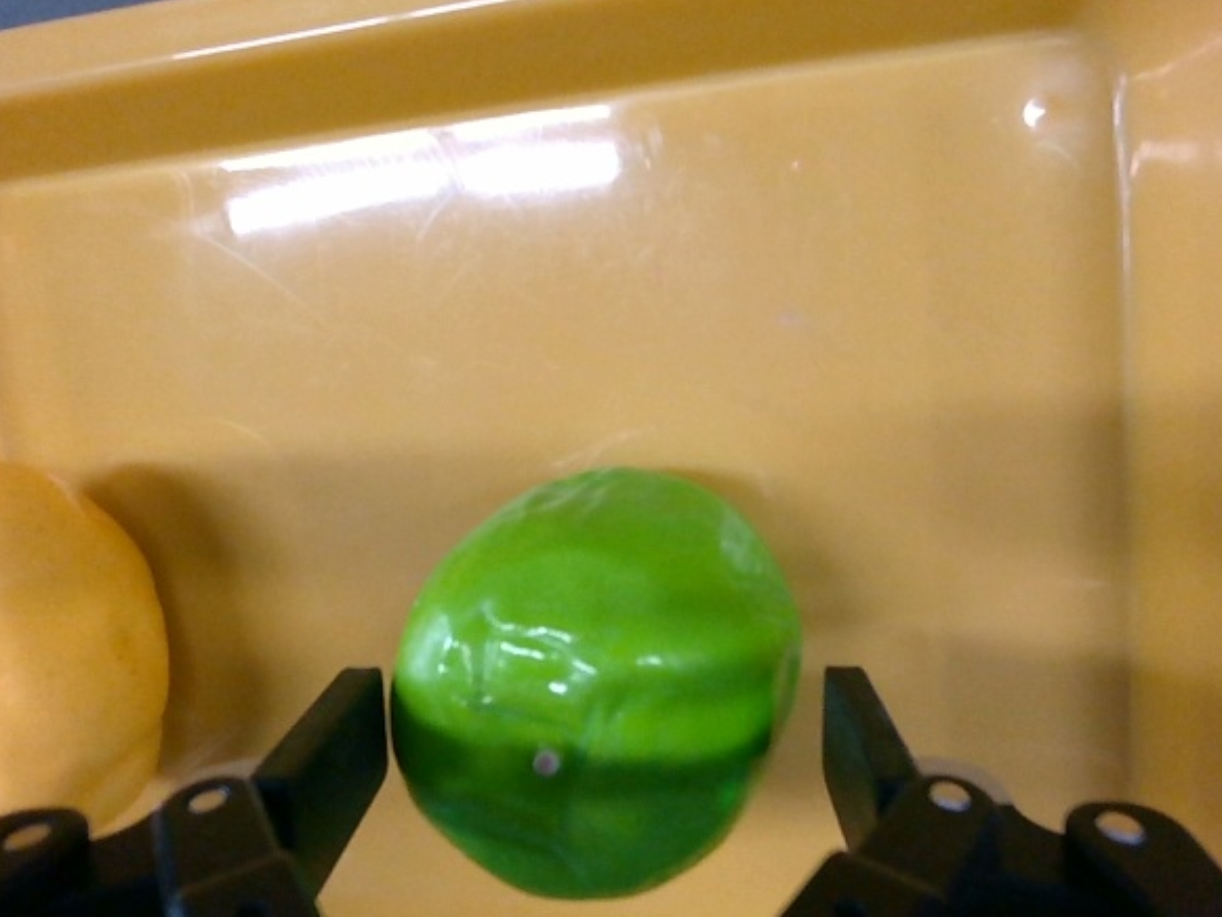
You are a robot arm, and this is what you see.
1. Before I pick it up, is the apple at pixel (592,644) wider than 10 centimetres?
(A) No
(B) Yes
A
2. In terms of distance to the camera, which is greater: the apple at pixel (592,644) or the potato at pixel (45,644)?
(A) the potato
(B) the apple
A
3. Give an estimate of the distance between the potato at pixel (45,644) and the apple at pixel (592,644).
(A) 12.1 centimetres
(B) 20.2 centimetres
A
